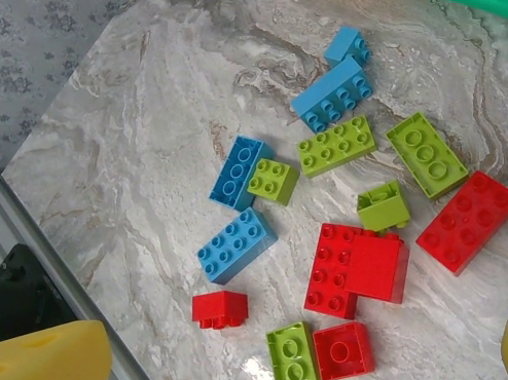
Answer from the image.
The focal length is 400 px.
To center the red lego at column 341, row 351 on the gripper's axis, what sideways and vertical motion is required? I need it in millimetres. 26 right / 140 down
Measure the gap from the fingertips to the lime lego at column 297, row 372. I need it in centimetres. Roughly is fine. 21
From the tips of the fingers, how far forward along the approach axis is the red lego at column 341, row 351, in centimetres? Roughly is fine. 12
